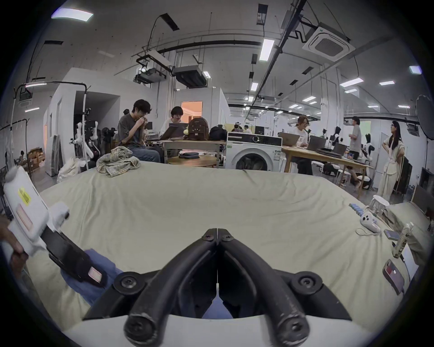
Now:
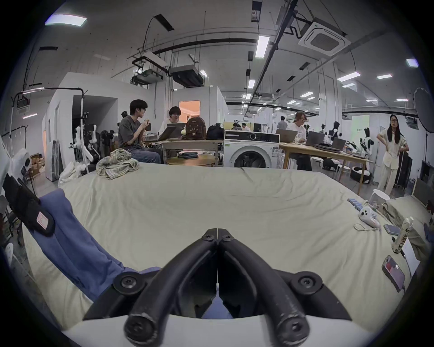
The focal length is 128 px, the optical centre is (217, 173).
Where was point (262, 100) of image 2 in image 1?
[264, 103]
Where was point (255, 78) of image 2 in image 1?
[258, 81]
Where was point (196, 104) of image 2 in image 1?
[198, 104]
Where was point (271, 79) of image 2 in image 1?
[273, 82]
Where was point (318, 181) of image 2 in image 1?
[320, 185]
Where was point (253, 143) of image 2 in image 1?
[256, 145]
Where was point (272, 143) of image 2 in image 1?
[274, 146]
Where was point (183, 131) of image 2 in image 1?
[185, 131]
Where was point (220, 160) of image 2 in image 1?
[221, 162]
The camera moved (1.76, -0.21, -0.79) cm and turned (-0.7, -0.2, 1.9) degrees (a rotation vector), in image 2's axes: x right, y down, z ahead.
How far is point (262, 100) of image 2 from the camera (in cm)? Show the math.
Same point in image 1: (264, 103)
Lens distortion: too large to triangulate
Depth by eye ~ 669.9 cm
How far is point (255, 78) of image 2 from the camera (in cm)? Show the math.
Same point in image 1: (258, 81)
Lens distortion: too large to triangulate
Depth by eye ~ 568.6 cm
